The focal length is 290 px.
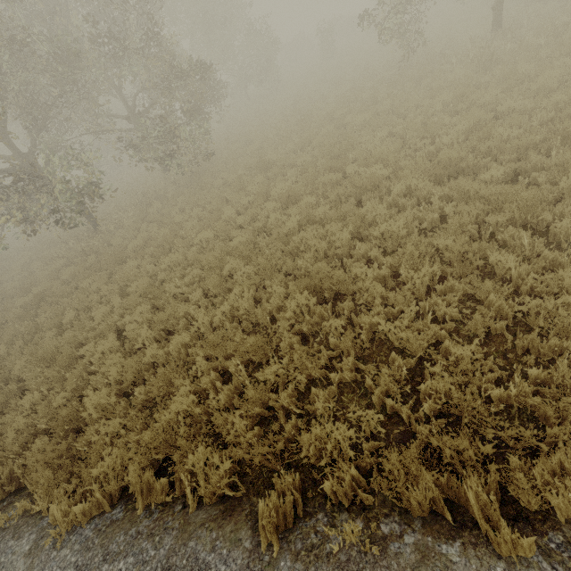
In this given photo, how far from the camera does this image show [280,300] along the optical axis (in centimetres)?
598

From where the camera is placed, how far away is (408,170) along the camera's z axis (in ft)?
22.7

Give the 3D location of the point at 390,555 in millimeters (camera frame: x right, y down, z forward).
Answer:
(973, 2505, 2650)

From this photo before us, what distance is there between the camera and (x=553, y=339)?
3.42 m

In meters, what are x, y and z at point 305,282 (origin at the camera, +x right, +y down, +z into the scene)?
(0.39, -0.06, 5.54)

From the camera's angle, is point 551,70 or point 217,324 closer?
point 217,324

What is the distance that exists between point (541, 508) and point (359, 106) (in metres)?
14.8

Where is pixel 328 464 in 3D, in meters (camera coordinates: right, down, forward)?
(0.57, 2.36, 3.76)

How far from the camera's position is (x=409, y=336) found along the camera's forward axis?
4016 millimetres

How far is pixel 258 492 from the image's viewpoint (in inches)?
150

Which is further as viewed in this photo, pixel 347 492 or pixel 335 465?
pixel 335 465

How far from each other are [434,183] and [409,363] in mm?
4871

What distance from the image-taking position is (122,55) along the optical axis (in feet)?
39.2

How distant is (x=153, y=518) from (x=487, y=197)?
7.60m

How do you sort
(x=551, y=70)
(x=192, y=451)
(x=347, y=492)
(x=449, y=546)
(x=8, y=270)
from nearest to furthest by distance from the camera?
(x=449, y=546)
(x=347, y=492)
(x=192, y=451)
(x=551, y=70)
(x=8, y=270)

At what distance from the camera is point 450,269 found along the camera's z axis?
16.3ft

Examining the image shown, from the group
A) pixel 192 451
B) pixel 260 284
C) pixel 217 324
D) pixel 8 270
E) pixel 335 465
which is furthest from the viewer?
pixel 8 270

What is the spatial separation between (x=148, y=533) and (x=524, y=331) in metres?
5.66

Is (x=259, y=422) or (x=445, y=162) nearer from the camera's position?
(x=259, y=422)

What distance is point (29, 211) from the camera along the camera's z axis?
35.1 ft

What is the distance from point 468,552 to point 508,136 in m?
8.52

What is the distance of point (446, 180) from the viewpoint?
7012mm

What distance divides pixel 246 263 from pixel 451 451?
5.78 m
